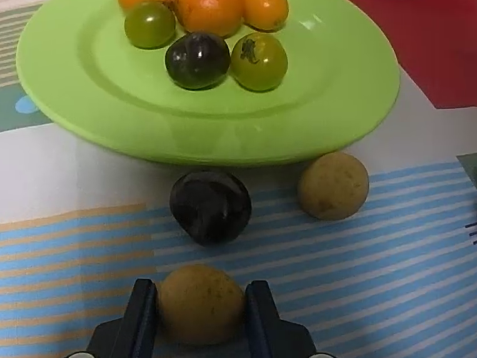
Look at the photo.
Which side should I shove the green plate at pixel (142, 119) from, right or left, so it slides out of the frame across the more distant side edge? Left
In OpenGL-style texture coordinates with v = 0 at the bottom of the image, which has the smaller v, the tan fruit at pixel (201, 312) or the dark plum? The tan fruit
